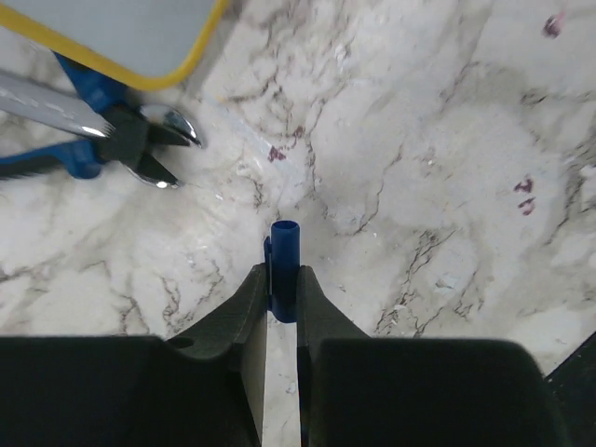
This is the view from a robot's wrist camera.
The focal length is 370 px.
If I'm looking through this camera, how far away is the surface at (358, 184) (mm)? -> 198 mm from the camera.
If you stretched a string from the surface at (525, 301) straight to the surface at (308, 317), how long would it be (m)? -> 0.174 m
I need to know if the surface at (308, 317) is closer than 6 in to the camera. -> yes
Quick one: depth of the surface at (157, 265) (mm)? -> About 210 mm.
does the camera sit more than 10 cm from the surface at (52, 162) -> yes
